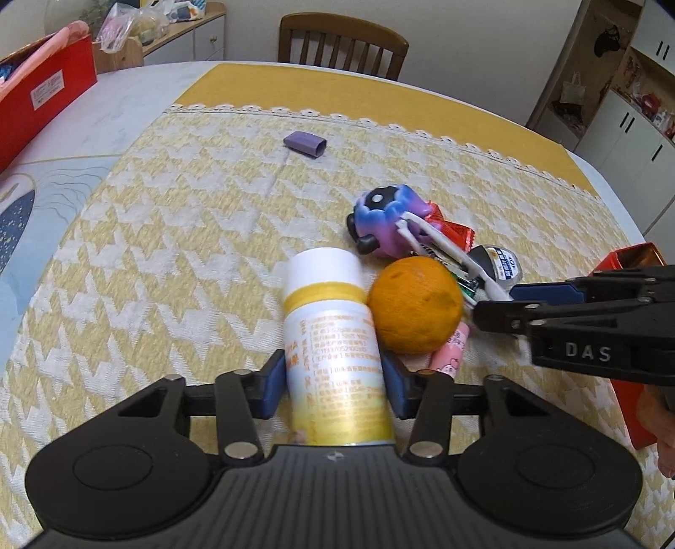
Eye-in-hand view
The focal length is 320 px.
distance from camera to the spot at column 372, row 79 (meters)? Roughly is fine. about 0.44 meters
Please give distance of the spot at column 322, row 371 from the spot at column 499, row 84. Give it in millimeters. about 1353 millimeters
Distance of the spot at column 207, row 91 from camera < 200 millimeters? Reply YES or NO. NO
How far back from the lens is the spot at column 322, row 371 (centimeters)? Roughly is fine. about 12 centimeters
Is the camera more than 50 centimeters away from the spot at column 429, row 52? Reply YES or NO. YES
